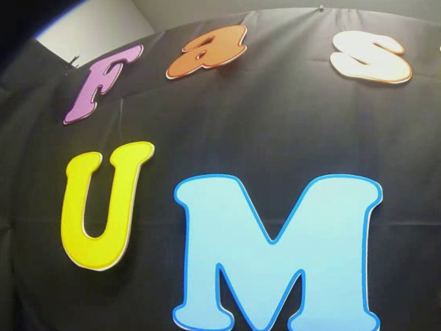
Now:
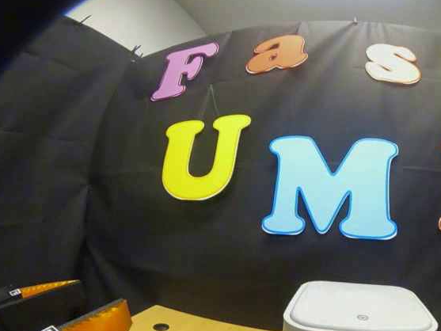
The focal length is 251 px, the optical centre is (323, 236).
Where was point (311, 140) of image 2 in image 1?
[238, 181]
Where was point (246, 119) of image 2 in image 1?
[149, 149]
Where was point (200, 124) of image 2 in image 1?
[98, 158]
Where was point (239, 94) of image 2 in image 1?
[151, 110]
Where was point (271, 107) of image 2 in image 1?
[186, 126]
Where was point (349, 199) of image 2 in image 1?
[301, 283]
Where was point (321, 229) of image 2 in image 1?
[259, 328]
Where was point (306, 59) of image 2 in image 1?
[242, 53]
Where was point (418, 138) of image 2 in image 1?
[413, 172]
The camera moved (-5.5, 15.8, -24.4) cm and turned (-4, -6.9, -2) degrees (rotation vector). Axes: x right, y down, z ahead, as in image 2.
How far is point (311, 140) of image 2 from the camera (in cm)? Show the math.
In image 1: (238, 181)
Lens distortion: too large to triangulate
Estimated depth: about 62.7 cm
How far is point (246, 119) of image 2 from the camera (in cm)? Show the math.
In image 1: (149, 149)
Lens distortion: too large to triangulate
Estimated depth: about 64.2 cm
